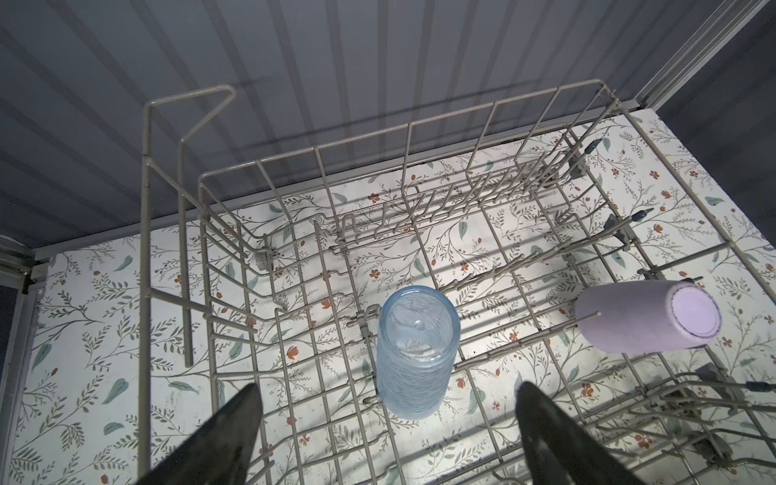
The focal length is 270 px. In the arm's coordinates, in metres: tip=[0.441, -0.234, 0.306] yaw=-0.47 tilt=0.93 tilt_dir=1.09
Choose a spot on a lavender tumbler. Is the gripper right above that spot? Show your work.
Lavender tumbler: pixel (656, 315)
Spot straight below the gripper: (384, 390)
Offset right in the image ~ 0.259 m
Offset up in the image ~ 0.059 m
Image right, in the arm's axes = (cos(yaw), sin(yaw)) = (cos(-0.47), sin(-0.47)) = (0.892, -0.453)
Image up, in the arm's axes = (-sin(yaw), cos(yaw)) = (0.453, 0.892)
Move = offset right * image right + offset up * image up = 0.259 * (0.892, -0.453) + 0.059 * (0.453, 0.892) = (0.258, -0.065) m
Goal = tip + move = (0.441, -0.234) + (0.258, -0.065) = (0.699, -0.299) m
Distance to move = sqrt(0.258**2 + (-0.065)**2) = 0.266 m
Lined up (within 0.02 m)? 0.266 >= 0.02, so no
